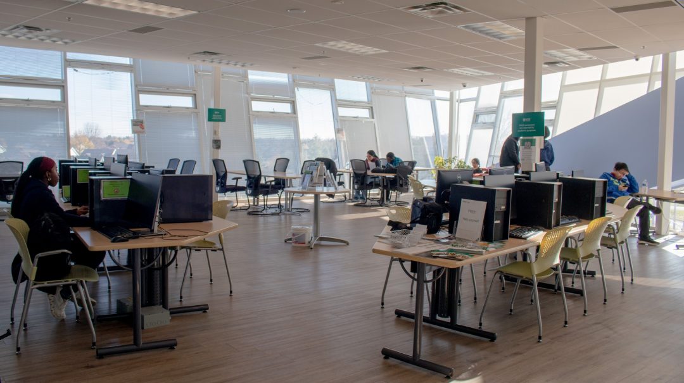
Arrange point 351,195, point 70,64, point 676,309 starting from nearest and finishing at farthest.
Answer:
point 676,309 → point 70,64 → point 351,195

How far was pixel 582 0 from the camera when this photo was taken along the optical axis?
17.6 feet

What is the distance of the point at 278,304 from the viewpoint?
470 cm

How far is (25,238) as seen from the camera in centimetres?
357

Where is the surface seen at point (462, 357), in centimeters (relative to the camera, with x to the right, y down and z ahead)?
(83, 115, 362)

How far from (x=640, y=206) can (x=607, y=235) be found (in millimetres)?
877

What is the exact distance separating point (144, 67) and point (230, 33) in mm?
5579

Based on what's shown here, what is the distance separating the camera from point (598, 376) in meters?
3.32

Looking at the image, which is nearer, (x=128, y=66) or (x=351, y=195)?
(x=128, y=66)

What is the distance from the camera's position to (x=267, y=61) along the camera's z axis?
10.2 metres

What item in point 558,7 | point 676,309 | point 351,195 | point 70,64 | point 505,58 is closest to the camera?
point 676,309

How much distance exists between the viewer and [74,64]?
1119 cm

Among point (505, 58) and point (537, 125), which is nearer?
point (537, 125)

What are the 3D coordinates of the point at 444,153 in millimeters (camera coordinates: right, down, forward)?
(3455, -1276, 17547)

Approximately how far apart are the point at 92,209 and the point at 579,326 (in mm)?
3978

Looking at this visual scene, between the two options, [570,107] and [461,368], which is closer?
[461,368]

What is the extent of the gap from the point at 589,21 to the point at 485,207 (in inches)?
148

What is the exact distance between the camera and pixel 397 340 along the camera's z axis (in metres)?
3.88

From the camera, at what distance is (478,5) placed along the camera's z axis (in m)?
5.61

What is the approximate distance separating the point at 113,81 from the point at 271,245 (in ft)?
22.3

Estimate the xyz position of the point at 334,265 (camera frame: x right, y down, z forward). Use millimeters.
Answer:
(-87, 887, 6258)

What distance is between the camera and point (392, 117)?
1638cm

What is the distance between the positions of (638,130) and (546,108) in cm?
375
